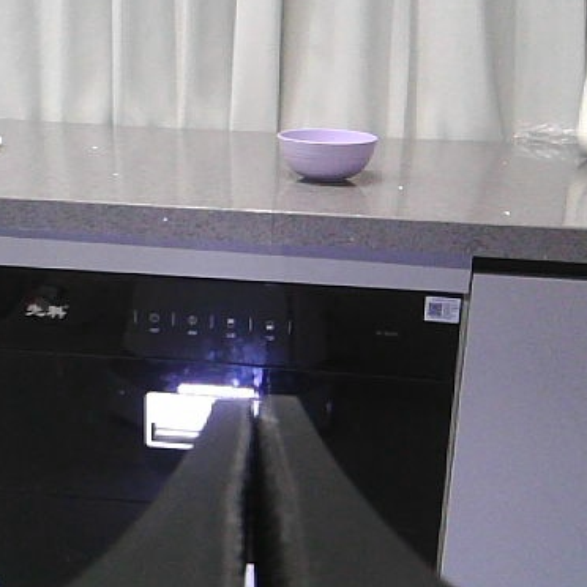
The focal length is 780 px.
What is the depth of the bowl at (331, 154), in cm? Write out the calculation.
Physical size ≈ 11.4 cm
Edge pixels: (283, 154), (371, 154)
Size in pixels = 371 − 283 = 88 px
Distance from the camera = focal length × physical size / size in pixels = 780 × 11.4 / 88 = 101.0 cm
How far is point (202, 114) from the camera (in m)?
1.495
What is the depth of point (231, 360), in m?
0.943
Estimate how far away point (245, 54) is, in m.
1.443
